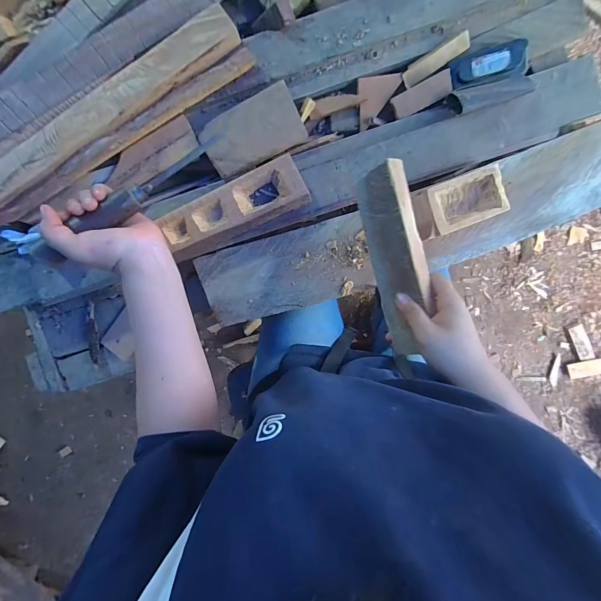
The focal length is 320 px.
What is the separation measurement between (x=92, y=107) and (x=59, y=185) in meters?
0.115

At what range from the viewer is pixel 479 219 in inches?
16.43

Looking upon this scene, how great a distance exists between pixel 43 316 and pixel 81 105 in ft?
1.124

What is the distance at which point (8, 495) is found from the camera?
1.234 metres

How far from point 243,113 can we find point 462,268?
3.215 feet

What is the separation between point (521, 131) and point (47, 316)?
0.798 metres

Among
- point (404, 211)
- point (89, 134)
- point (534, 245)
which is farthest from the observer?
point (534, 245)

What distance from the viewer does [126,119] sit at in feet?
1.430

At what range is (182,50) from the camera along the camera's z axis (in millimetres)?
424

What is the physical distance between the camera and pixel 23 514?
4.106 feet

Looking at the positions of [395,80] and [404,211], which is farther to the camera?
[395,80]

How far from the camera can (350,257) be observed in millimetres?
471

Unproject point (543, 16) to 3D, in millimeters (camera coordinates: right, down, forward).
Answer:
(336, -392, 438)

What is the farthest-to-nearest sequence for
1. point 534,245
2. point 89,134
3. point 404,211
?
point 534,245
point 89,134
point 404,211

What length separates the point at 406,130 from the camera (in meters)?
0.451

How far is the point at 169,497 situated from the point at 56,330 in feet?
1.445

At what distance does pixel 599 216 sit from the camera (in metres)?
1.117

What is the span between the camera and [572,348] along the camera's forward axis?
1.140m

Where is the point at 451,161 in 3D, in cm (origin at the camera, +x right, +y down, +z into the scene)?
(21.6, -19.8, 45.3)

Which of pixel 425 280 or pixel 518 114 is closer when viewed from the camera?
pixel 425 280

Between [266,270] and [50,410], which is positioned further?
[50,410]

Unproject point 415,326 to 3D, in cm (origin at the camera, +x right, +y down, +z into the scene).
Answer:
(12.3, 2.8, 33.7)

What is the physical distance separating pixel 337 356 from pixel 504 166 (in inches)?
14.75
